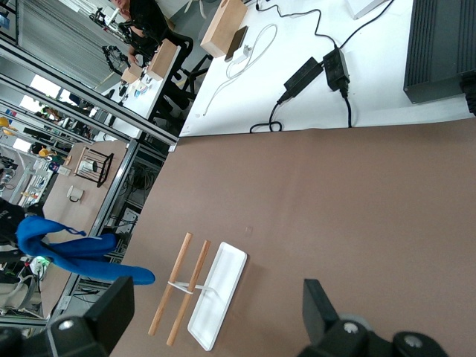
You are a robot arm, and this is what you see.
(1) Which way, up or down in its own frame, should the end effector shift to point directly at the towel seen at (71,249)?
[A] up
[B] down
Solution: [B] down
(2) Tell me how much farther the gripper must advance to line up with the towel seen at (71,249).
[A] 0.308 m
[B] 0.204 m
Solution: [A] 0.308 m
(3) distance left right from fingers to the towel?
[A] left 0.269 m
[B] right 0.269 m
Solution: [A] left 0.269 m
